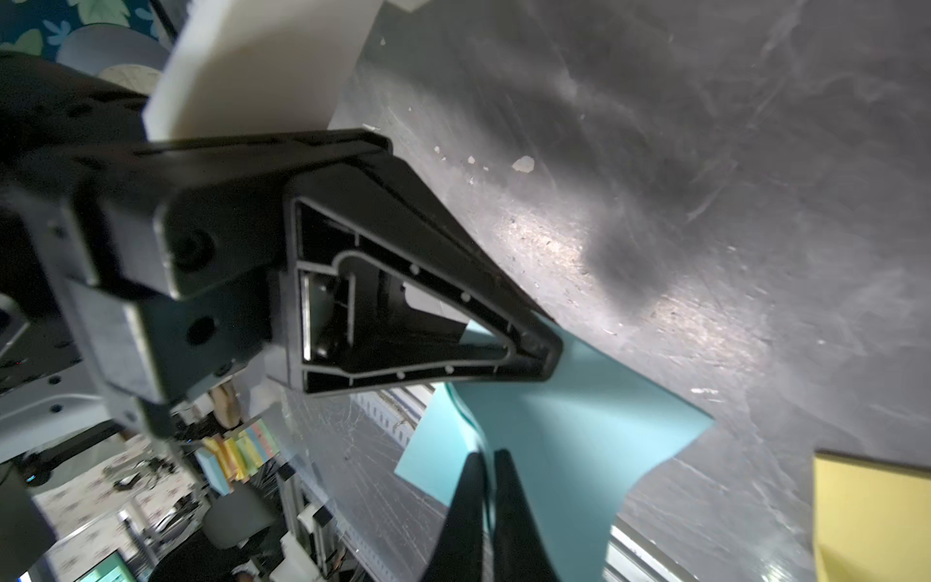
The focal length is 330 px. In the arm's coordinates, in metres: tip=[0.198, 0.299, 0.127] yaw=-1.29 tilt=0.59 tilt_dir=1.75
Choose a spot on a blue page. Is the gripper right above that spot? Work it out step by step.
Blue page: at (602, 417)
Going straight down, the gripper lands at: (598, 306)
Gap right in the image ≈ 0.025 m
Gap up in the image ≈ 0.006 m (as if seen from straight overhead; perspective puts the point's pixel below the landing spot)
Image right, in the arm's axes = (cos(yaw), sin(yaw)) = (cos(-1.29), sin(-1.29)) = (0.277, -0.961)
Image up, in the arm's axes = (-sin(yaw), cos(yaw)) = (0.961, 0.277)
Move = gap right · image right + gap up · image up = 0.025 · (0.277, -0.961) + 0.006 · (0.961, 0.277) = (0.013, -0.022) m
Goal = tip + move = (0.198, 0.299) + (0.013, -0.022) = (0.211, 0.277) m
Length of the move = √(0.013² + (-0.022)²) = 0.026 m
Lined up (within 0.02 m)? 0.026 ≥ 0.02, so no
